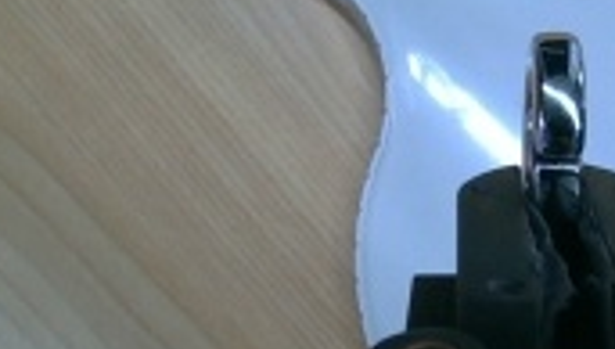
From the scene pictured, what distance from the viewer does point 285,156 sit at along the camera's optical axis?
0.250m

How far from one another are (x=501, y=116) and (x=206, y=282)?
101 mm

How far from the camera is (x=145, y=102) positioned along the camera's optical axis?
261mm

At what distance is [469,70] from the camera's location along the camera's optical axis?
23.3 cm

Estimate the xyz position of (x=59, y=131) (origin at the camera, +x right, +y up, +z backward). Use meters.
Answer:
(-0.074, 0.013, -0.264)

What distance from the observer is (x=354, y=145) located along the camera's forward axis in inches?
9.72

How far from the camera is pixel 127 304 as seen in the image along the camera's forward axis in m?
0.249

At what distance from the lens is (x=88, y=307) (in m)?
0.251

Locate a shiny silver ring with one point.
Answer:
(552,116)

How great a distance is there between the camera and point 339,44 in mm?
255

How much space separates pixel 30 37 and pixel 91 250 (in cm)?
7.2

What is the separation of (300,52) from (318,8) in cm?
1.6

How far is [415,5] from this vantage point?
24.0 cm

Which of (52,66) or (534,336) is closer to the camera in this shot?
(534,336)

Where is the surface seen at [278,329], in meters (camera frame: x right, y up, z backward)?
(-0.007, -0.046, -0.239)

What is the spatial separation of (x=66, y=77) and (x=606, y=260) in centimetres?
21.8

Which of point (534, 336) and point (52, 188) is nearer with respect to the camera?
point (534, 336)

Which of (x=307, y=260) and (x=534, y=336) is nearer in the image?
(x=534, y=336)
